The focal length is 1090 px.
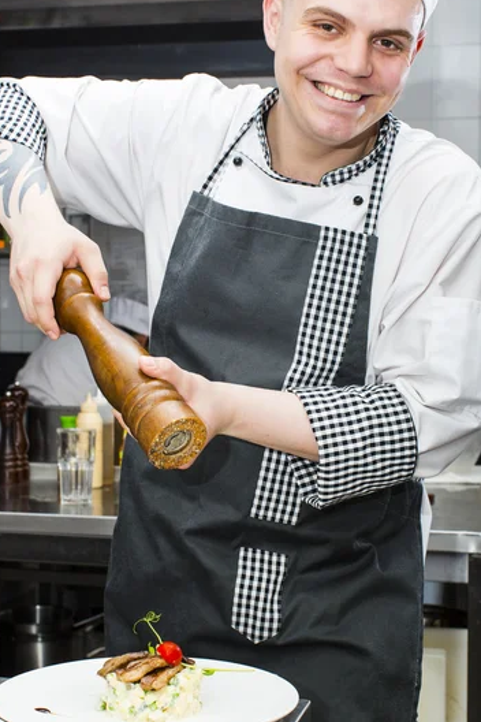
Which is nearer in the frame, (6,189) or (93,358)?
(93,358)

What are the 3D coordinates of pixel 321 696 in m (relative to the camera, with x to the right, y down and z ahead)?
(0.10, 0.42, 1.37)

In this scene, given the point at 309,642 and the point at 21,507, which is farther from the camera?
the point at 21,507

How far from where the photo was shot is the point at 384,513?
1417mm

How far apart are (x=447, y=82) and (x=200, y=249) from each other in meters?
3.70

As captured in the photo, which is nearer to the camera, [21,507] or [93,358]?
[93,358]

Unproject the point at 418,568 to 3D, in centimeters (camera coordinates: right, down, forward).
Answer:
(23, 27, 143)

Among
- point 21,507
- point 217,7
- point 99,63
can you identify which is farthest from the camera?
point 99,63

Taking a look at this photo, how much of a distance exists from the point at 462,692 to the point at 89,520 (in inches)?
33.8

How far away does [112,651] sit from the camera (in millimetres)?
1472

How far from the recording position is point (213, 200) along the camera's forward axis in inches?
57.7

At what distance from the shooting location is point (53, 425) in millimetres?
3035

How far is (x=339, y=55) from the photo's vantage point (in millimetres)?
1273

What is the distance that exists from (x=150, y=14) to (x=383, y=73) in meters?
1.78

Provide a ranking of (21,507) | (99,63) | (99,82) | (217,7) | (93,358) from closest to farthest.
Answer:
(93,358), (99,82), (21,507), (217,7), (99,63)

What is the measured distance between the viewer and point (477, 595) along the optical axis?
2.13 m

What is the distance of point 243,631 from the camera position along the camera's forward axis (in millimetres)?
1382

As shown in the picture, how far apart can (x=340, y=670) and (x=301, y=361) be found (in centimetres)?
39

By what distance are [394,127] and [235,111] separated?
0.23 metres

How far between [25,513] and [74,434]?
25cm

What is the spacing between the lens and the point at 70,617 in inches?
121

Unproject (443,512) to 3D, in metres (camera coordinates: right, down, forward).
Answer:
(0.45, 0.33, 2.42)

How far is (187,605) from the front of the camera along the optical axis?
1418 millimetres
